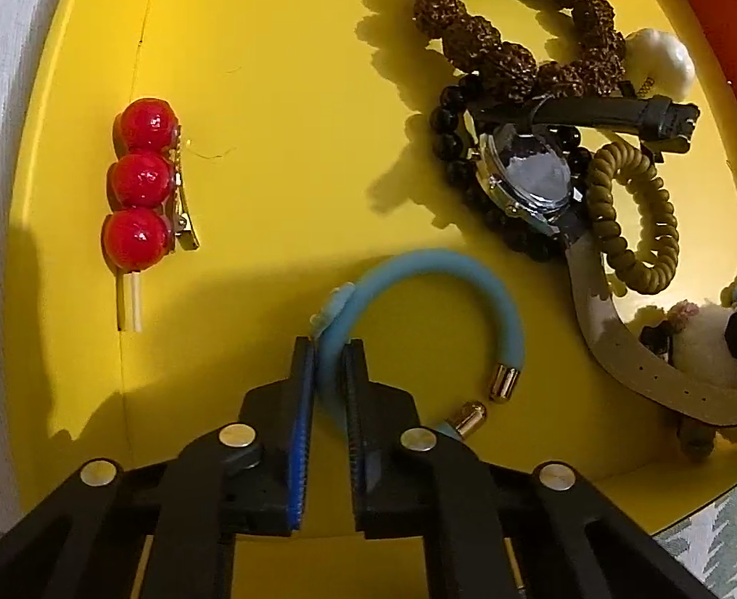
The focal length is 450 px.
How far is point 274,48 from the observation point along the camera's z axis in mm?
139

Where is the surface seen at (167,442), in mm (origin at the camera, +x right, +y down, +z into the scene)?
(-58, 45, 120)

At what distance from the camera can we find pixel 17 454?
0.07 m

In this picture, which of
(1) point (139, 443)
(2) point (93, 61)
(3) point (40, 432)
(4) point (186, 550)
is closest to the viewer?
(4) point (186, 550)

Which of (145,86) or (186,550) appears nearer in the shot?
(186,550)

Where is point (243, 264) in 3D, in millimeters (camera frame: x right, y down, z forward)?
(-37, -10, 129)

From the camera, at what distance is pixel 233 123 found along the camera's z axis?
133 mm

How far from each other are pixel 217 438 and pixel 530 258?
110mm

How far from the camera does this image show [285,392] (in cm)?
9.7

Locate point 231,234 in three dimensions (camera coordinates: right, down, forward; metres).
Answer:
(-0.041, -0.019, 0.130)

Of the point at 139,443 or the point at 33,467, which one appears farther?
the point at 139,443

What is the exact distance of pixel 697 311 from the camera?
0.412ft

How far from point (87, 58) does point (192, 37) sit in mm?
53

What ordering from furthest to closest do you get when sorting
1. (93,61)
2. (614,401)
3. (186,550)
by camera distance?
1. (614,401)
2. (93,61)
3. (186,550)

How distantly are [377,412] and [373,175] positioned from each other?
0.252 feet

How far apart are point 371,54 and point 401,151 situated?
0.04 meters

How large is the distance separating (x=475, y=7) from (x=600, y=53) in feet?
0.18

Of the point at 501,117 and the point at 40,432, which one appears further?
the point at 501,117

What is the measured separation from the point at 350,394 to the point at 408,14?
0.14m

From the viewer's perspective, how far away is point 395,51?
0.475 ft

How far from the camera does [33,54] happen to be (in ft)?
0.38

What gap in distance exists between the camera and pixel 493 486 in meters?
0.07

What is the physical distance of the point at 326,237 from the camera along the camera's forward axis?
13.3 cm
